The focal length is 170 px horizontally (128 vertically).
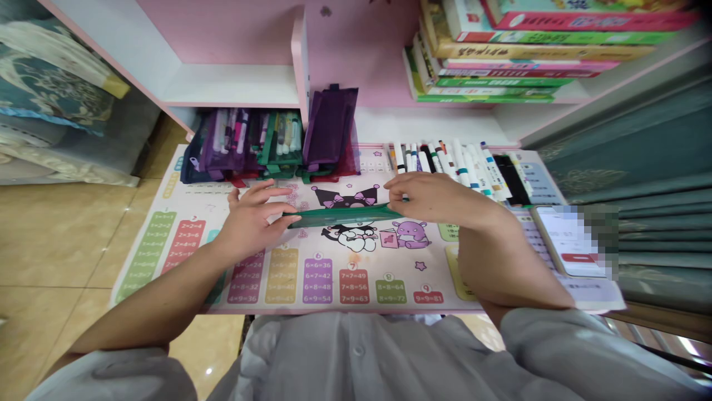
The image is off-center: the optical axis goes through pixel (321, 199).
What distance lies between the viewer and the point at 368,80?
0.41m

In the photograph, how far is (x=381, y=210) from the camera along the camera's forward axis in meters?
0.27

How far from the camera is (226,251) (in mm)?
198

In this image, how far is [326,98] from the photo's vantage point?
374mm

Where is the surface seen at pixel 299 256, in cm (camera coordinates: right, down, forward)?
(-3.8, 13.0, 29.8)

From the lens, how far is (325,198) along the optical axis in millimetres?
342

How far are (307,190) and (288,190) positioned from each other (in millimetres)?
81

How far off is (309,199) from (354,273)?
0.621 feet

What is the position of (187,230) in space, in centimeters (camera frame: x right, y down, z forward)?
(-24.3, 7.2, 31.1)

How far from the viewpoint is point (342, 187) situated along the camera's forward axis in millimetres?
352

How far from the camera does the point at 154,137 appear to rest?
3.735 feet

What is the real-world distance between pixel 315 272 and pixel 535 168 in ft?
1.84

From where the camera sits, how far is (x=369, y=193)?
34.8cm

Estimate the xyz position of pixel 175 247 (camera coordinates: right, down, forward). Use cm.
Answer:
(-25.3, 10.8, 29.8)

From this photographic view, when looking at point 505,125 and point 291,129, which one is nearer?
point 291,129

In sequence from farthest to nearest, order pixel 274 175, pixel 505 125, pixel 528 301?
1. pixel 505 125
2. pixel 274 175
3. pixel 528 301

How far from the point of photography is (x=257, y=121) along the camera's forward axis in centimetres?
35.6

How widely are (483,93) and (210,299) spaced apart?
0.60 meters

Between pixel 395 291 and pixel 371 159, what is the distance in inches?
13.13

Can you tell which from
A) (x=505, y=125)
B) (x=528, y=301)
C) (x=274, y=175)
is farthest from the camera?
(x=505, y=125)

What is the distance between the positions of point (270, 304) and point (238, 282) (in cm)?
6.8

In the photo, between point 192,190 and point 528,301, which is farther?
point 192,190
